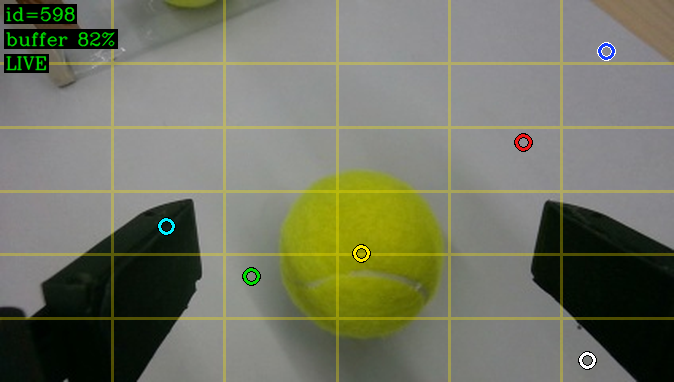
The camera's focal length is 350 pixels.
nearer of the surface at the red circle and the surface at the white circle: surface at the white circle
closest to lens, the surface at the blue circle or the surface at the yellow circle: surface at the yellow circle
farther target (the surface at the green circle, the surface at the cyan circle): surface at the green circle
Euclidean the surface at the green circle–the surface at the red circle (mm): 175
